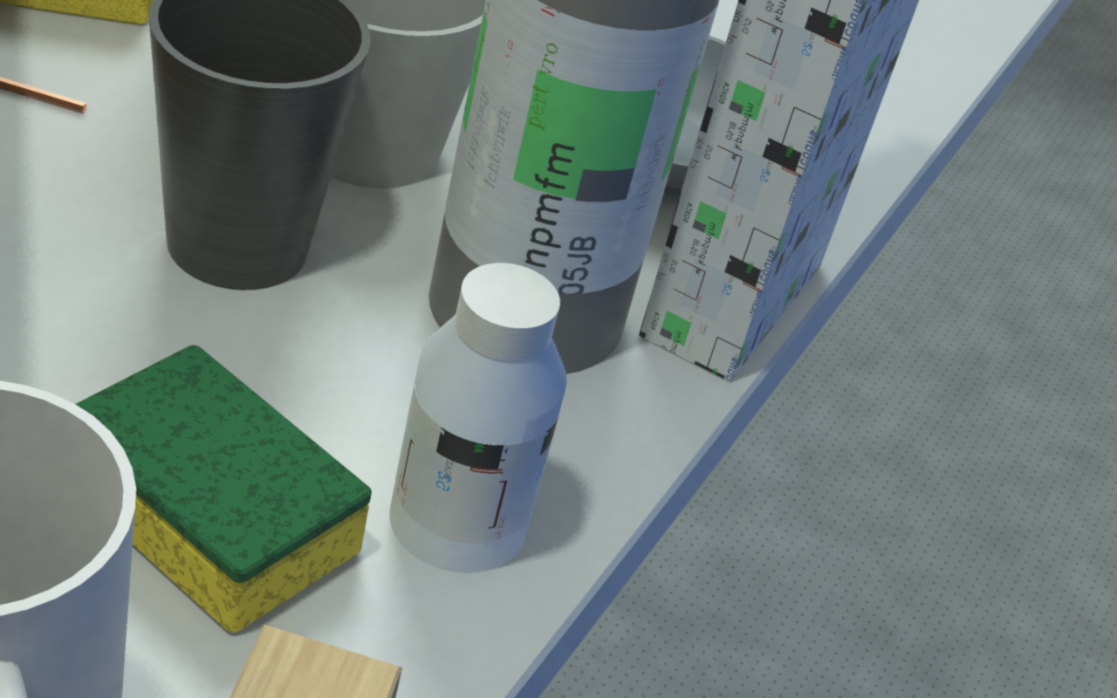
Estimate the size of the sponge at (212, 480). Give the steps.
Physical size ≈ 9.1 cm
Edges: (109, 386), (319, 578)
Size in pixels = √((319 - 109)² + (578 - 386)²) = 285 px
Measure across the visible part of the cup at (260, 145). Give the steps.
Physical size ≈ 6.3 cm
Edges: (159, 145), (339, 145)
Size in pixels = 339 - 159 = 180 px
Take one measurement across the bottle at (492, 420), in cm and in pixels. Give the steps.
Physical size ≈ 4.5 cm
Edges: (411, 400), (553, 435)
Size in pixels = √((553 - 411)² + (435 - 400)²) = 146 px
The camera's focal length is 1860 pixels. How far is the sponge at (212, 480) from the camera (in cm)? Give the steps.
Depth = focal length × physical size / size in pixels = 1860 × 9.1 / 285 = 59.4 cm
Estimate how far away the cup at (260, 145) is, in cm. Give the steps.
Depth = focal length × physical size / size in pixels = 1860 × 6.3 / 180 = 65.1 cm
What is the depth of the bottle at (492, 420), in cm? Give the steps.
Depth = focal length × physical size / size in pixels = 1860 × 4.5 / 146 = 57.3 cm
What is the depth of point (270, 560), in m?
0.557
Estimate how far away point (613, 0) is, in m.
0.580
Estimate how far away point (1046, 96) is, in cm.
245.8
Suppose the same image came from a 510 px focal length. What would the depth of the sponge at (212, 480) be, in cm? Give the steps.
Depth = focal length × physical size / size in pixels = 510 × 9.1 / 285 = 16.3 cm
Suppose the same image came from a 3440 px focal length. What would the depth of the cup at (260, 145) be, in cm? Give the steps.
Depth = focal length × physical size / size in pixels = 3440 × 6.3 / 180 = 120.4 cm
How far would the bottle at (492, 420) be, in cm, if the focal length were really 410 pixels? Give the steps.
Depth = focal length × physical size / size in pixels = 410 × 4.5 / 146 = 12.6 cm
